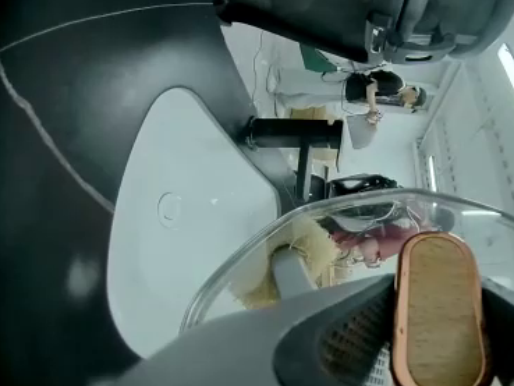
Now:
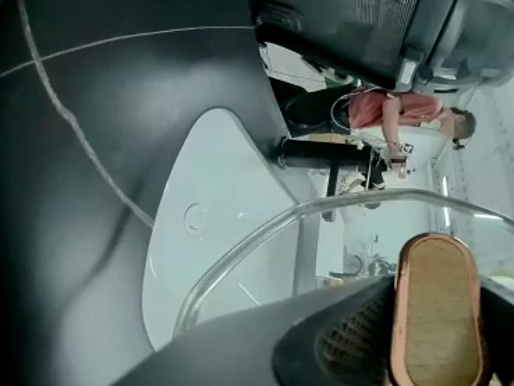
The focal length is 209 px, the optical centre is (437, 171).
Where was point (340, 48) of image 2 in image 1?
[307, 20]
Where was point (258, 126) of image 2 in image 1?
[222, 105]
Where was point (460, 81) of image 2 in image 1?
[433, 47]
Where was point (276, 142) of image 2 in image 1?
[243, 122]
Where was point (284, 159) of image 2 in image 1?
[254, 139]
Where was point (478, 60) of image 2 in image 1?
[451, 25]
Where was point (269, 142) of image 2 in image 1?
[236, 122]
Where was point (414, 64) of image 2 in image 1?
[382, 30]
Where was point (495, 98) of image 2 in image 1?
[479, 74]
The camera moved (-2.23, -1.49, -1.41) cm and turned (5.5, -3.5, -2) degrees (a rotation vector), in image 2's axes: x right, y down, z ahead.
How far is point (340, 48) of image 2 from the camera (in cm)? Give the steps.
Same point in image 1: (307, 20)
Lens distortion: too large to triangulate
Estimated depth: about 42.4 cm
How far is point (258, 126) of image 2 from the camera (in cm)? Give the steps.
Same point in image 1: (222, 105)
Lens distortion: too large to triangulate
Estimated depth: about 26.6 cm
